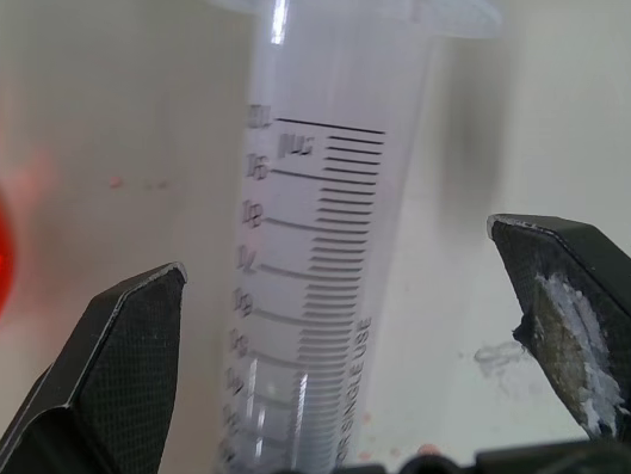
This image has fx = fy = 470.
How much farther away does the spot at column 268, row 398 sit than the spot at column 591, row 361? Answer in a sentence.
Relative to the camera, the spot at column 268, row 398 is deeper than the spot at column 591, row 361 by 0.9 inches.
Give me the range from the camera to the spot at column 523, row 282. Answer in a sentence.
The camera is separated from the spot at column 523, row 282 by 3.6 inches.
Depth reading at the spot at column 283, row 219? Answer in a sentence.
The spot at column 283, row 219 sits 3.3 inches from the camera.
